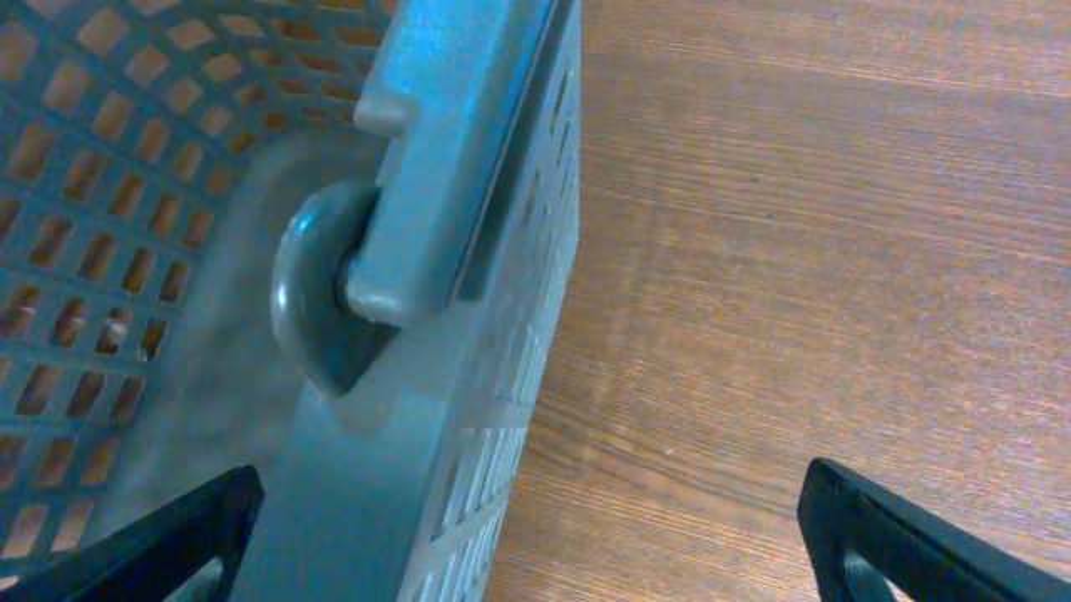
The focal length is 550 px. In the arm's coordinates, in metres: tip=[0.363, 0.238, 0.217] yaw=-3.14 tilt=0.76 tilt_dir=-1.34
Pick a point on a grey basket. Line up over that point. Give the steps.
Grey basket: at (218, 169)
Where the gripper would land: (617, 469)
Gap right in the image ≈ -0.245 m
Gap up in the image ≈ 0.181 m
Image right, in the arm's axes = (cos(yaw), sin(yaw)) = (cos(-3.14), sin(-3.14)) = (-1.000, -0.002)
Image up, in the arm's axes = (-sin(yaw), cos(yaw)) = (0.002, -1.000)
Move = gap right × image right + gap up × image up = -0.245 × (-1.000, -0.002) + 0.181 × (0.002, -1.000) = (0.245, -0.181) m
Goal = tip + move = (0.363, 0.238) + (0.245, -0.181) = (0.608, 0.057) m
Length of the move = √(0.245² + (-0.181)²) = 0.305 m
Lined up before moving (within 0.02 m)? 0.305 ≥ 0.02, so no
